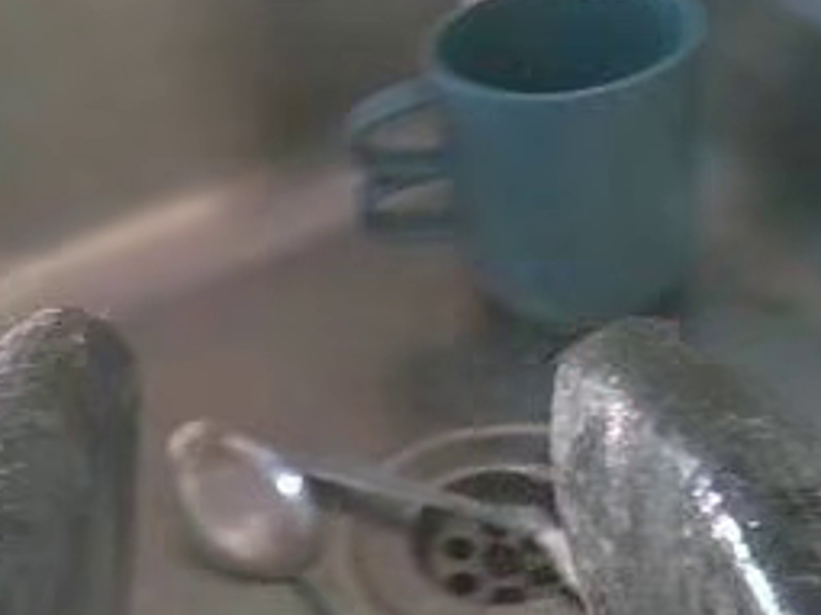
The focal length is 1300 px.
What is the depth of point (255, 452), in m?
0.406
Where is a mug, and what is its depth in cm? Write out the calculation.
Pixel: (565, 191)
Endpoints: (348, 143), (696, 154)
Apparent size = sqrt((696 - 348)**2 + (154 - 143)**2) = 348 px
Actual size ~ 11.0 cm
Depth = focal length * actual size / apparent size = 1300 * 11.0 / 348 = 41.1 cm
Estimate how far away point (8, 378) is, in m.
0.082
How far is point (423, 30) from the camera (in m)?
0.482
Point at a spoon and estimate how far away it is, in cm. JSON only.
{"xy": [255, 503], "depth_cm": 38.9}
